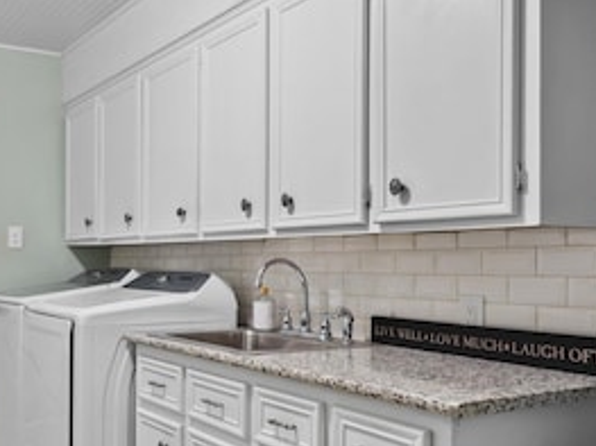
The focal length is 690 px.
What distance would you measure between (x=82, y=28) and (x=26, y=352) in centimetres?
186

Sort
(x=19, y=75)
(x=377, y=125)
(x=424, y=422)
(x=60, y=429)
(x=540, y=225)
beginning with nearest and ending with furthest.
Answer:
(x=424, y=422)
(x=540, y=225)
(x=377, y=125)
(x=60, y=429)
(x=19, y=75)

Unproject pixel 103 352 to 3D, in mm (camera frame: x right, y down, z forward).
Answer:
(-748, 496, 2528)

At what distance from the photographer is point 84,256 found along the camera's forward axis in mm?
4174

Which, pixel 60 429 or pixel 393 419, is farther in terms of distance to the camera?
pixel 60 429

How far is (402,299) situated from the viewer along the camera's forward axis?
2.43 metres

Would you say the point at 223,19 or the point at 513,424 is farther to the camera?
the point at 223,19

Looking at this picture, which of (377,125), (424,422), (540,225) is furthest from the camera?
(377,125)

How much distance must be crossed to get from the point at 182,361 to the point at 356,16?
1201 millimetres

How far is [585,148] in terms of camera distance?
187 cm

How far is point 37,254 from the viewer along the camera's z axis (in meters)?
3.95

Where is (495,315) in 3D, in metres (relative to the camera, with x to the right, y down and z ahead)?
(0.55, 0.28, 2.15)

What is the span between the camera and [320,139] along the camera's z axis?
2.30 meters

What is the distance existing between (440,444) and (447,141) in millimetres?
811

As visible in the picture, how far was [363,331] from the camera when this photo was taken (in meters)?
2.56

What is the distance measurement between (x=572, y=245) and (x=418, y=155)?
1.50 ft

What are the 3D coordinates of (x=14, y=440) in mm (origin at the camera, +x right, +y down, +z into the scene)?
(-1356, 1048, 3051)

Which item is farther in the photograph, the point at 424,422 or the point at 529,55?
the point at 529,55

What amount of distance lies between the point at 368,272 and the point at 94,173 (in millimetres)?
1828

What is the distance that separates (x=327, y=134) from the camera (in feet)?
7.45

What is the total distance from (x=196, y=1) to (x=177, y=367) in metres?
1.53

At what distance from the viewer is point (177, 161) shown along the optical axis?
3.01 meters

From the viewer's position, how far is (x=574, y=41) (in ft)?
6.11
